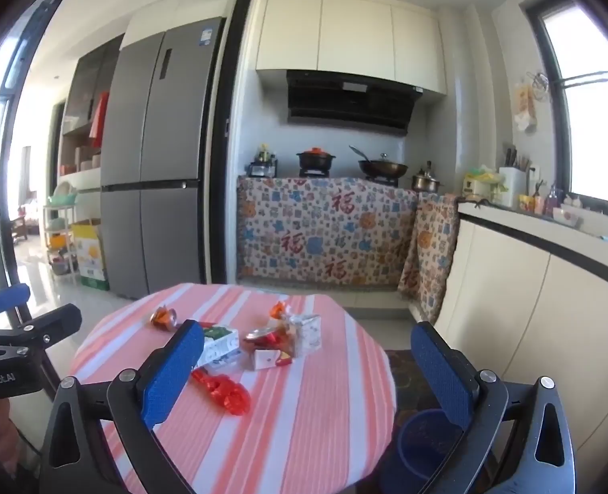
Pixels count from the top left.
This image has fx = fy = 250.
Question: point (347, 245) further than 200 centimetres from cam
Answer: No

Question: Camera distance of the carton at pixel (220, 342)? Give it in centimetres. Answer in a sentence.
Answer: The depth of the carton at pixel (220, 342) is 41.5 centimetres.

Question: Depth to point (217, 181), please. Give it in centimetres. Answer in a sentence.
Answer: The range from the camera to point (217, 181) is 119.3 centimetres.

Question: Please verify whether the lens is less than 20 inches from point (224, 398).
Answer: Yes

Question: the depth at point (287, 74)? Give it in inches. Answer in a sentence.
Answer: The range from the camera to point (287, 74) is 50.9 inches.

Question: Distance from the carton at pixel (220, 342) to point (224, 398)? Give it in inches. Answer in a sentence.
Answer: The distance from point (224, 398) to the carton at pixel (220, 342) is 4.3 inches.

